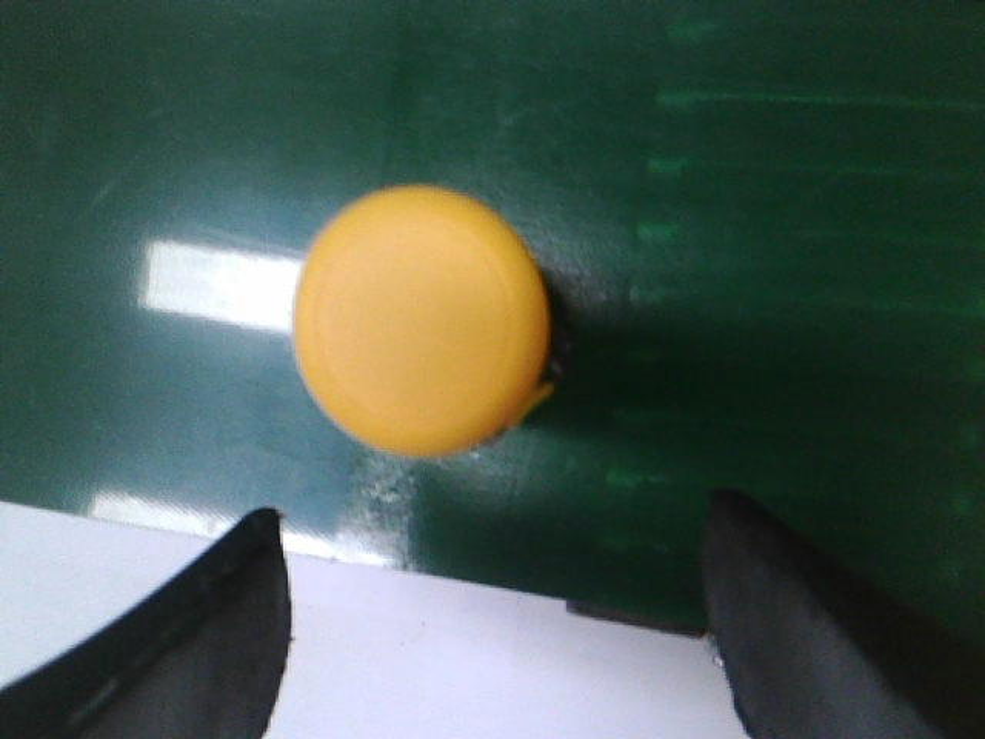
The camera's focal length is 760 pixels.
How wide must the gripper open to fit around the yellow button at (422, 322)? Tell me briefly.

A grasp on the yellow button at (422, 322) requires a jaw opening of about 1.4 in.

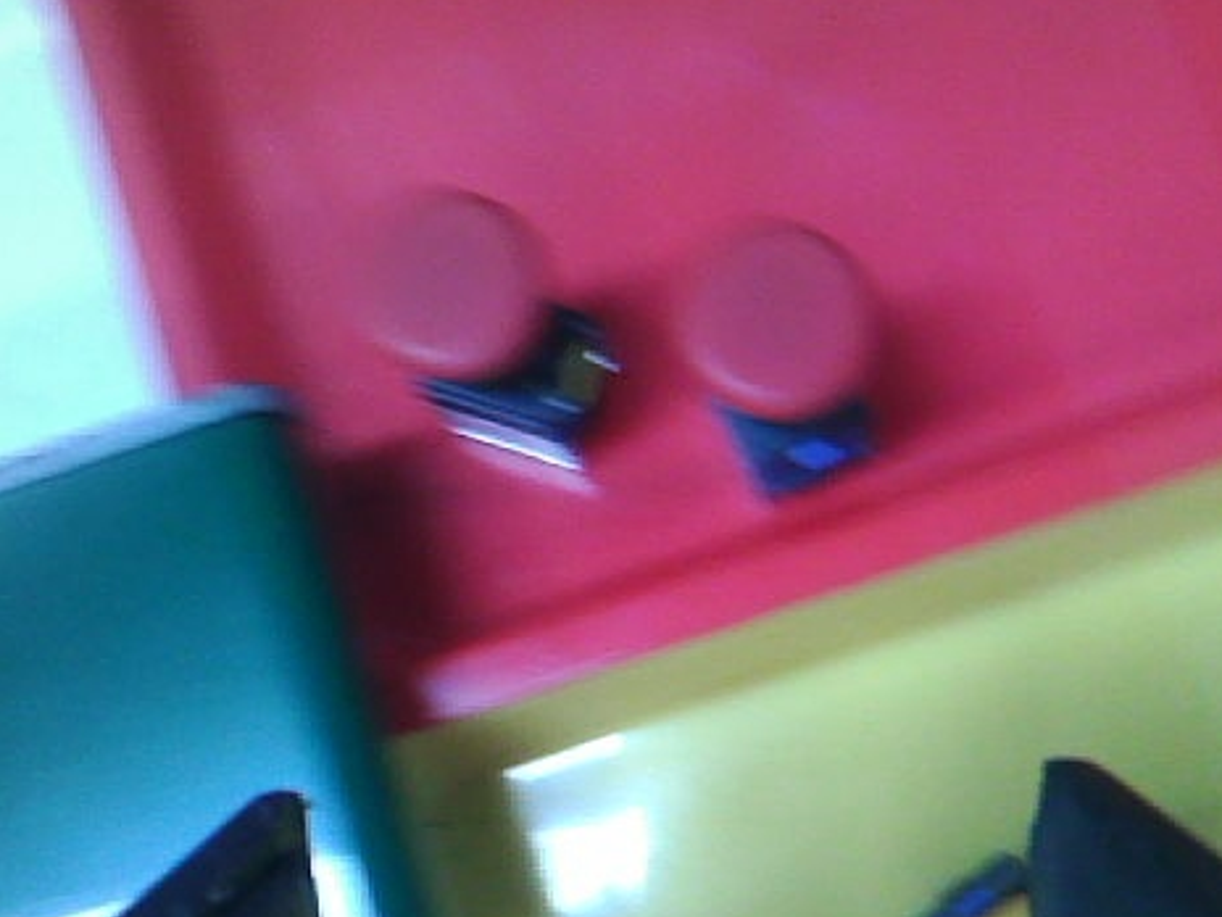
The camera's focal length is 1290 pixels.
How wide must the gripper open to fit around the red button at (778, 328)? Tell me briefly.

A grasp on the red button at (778, 328) requires a jaw opening of about 1.4 in.

